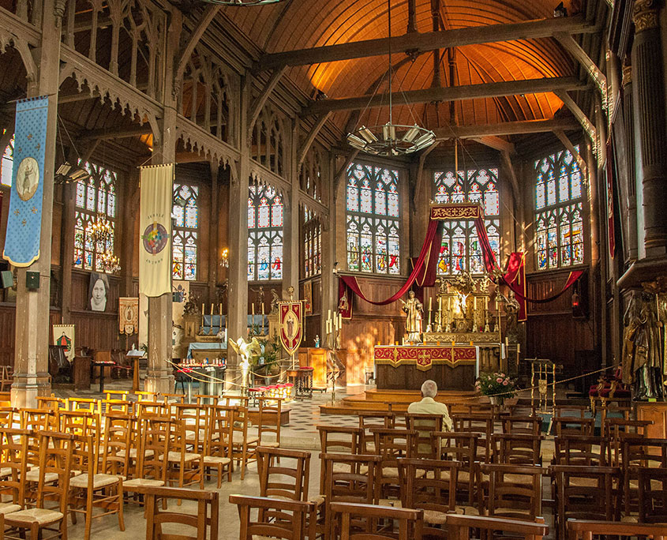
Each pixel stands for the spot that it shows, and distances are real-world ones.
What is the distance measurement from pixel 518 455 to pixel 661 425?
396 centimetres

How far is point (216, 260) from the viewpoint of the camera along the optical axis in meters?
26.5

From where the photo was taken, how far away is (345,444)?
19.1ft

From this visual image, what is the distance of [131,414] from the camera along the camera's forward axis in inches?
297

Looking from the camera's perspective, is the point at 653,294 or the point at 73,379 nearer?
the point at 653,294

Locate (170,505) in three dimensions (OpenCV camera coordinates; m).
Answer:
(-1.68, 2.42, 6.41)

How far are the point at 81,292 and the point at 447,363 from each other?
43.6ft

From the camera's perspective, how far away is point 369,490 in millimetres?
4371

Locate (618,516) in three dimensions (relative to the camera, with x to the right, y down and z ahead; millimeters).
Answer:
(2278, 1972, 4988)

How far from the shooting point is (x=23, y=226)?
9.97 metres

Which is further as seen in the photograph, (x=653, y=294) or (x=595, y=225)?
(x=595, y=225)

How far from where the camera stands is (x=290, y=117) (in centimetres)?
1998

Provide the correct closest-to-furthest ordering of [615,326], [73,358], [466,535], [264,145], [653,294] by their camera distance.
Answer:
[466,535], [653,294], [615,326], [73,358], [264,145]

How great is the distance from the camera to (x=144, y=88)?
553 inches

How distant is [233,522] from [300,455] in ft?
6.28

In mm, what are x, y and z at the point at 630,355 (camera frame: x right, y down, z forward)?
(4916, 1418, 10336)

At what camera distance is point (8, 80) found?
58.3 ft

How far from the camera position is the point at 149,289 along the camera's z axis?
12.9m

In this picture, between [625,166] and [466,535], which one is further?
[625,166]

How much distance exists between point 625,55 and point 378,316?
48.8 ft

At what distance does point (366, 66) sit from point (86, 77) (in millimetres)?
12512

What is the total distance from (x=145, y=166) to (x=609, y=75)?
1045 centimetres

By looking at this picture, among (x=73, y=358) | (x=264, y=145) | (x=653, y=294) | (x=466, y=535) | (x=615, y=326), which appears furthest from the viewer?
(x=264, y=145)
